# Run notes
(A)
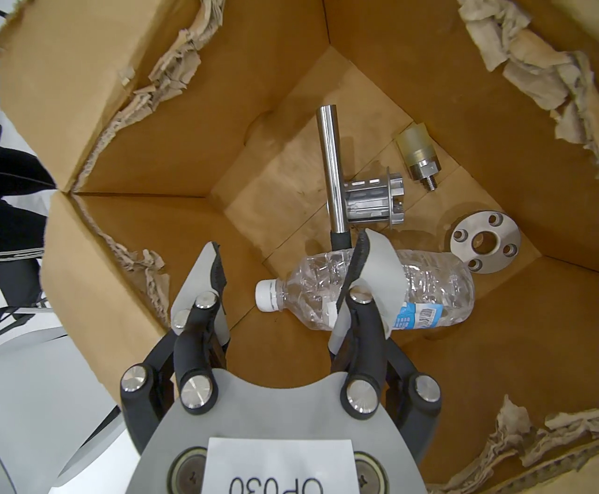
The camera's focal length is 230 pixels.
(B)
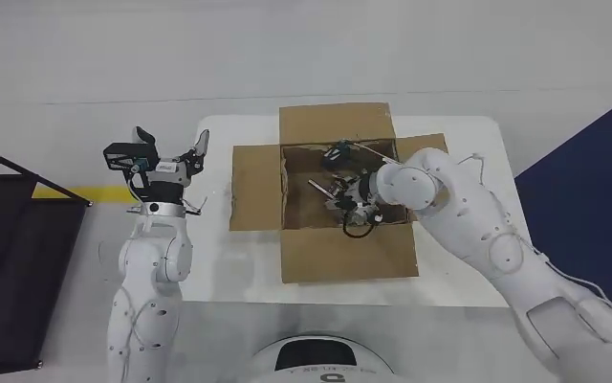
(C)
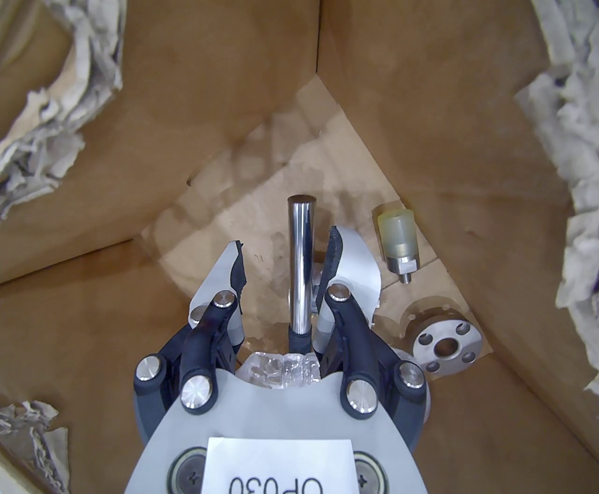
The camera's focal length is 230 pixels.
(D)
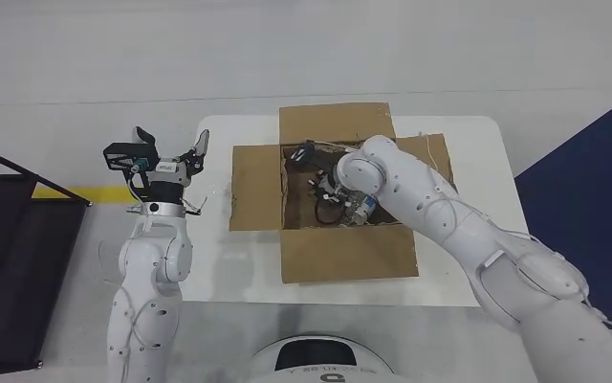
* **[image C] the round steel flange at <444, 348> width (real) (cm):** 5.8
